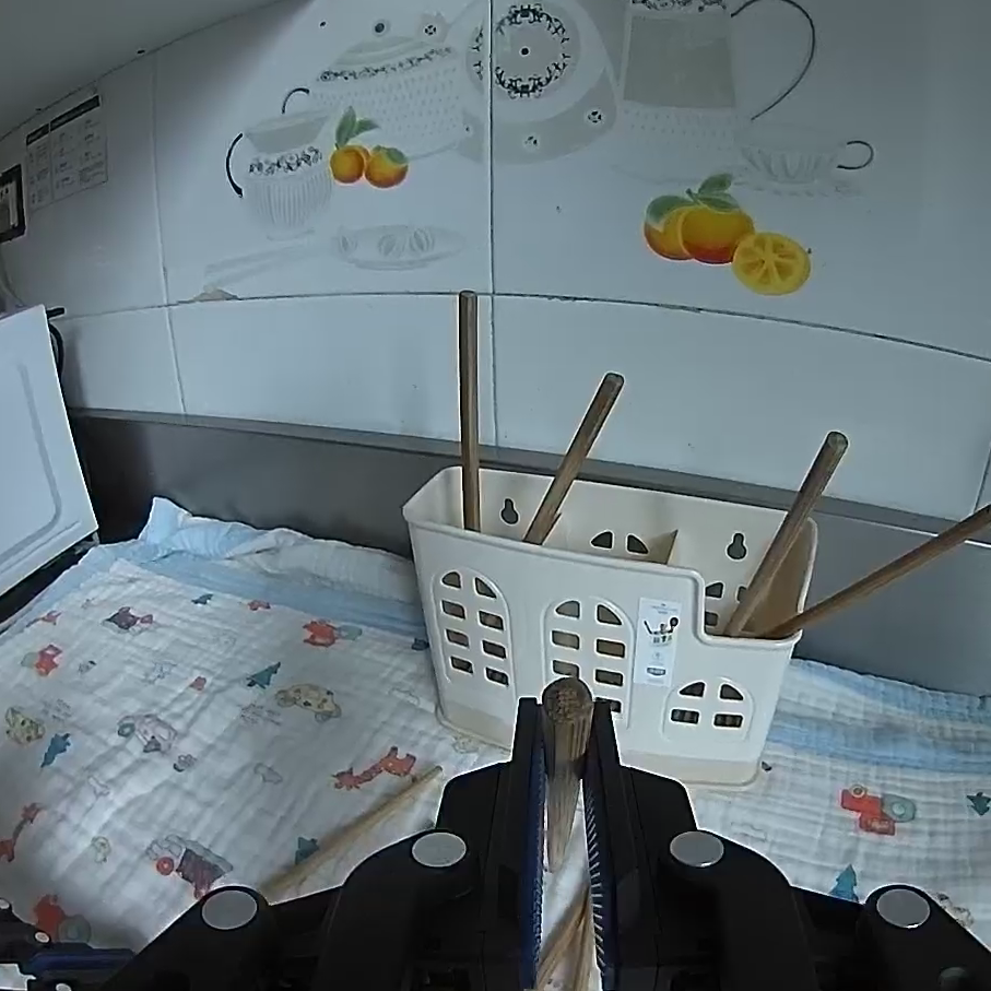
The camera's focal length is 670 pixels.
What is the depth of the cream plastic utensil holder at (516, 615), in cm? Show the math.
Physical size ≈ 18.5 cm
Edges: (421, 595), (790, 654)
Size in pixels = √((790 − 421)² + (654 − 595)²) = 374 px
Distance = focal length × physical size ÷ size in pixels = 670 × 18.5 ÷ 374 = 33.1 cm
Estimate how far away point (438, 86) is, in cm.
35.5
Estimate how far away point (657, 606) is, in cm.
29.3
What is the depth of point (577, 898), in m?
0.276
